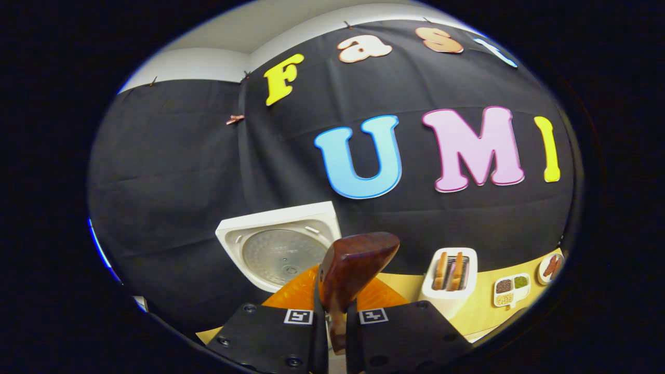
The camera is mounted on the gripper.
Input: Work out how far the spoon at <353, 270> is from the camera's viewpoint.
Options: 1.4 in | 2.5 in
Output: 2.5 in
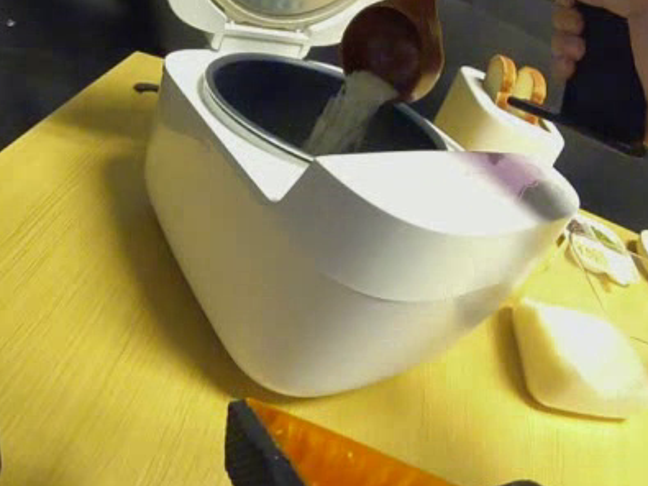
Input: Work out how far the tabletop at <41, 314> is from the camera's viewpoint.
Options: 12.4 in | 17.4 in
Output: 12.4 in
